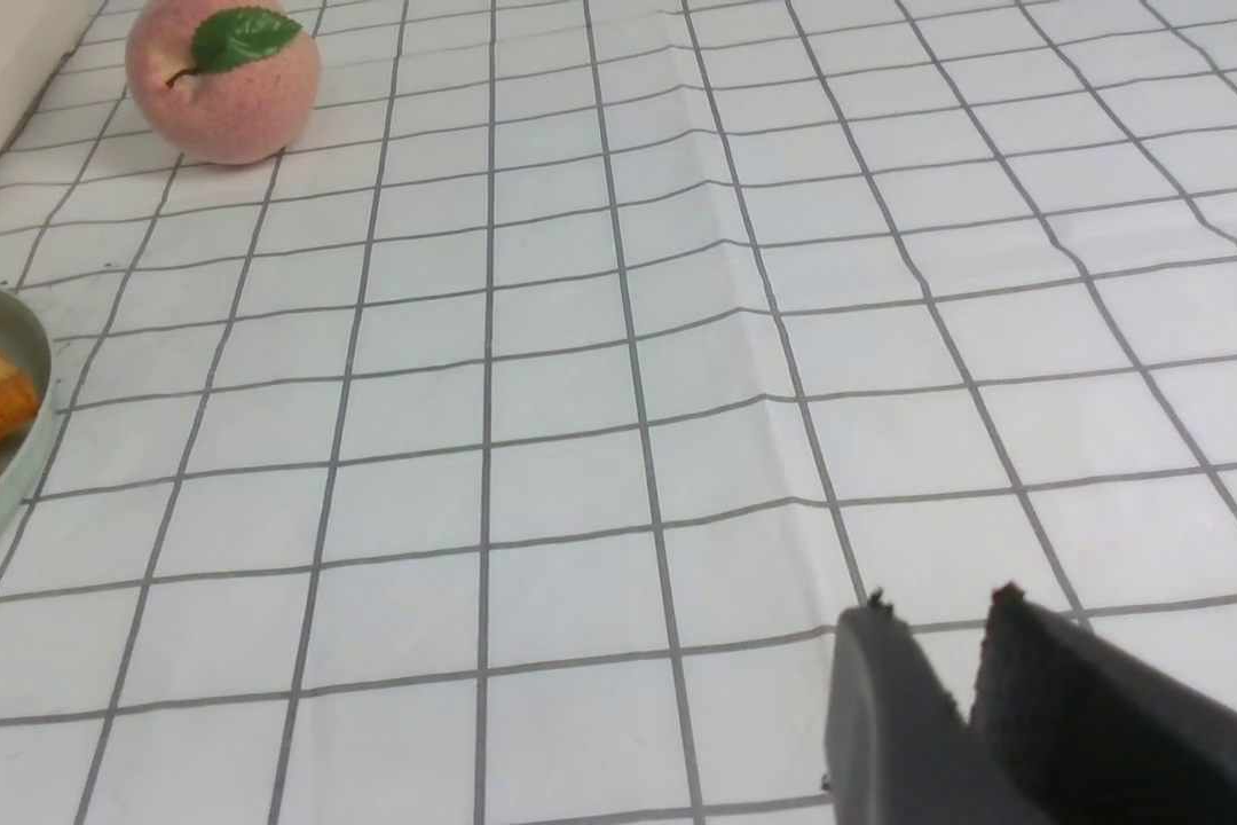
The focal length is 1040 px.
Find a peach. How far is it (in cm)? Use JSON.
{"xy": [222, 87], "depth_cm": 41.7}
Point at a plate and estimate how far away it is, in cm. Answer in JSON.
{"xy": [23, 332], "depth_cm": 37.1}
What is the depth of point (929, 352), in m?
0.313
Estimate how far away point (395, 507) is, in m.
0.303
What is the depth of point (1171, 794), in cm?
7.7
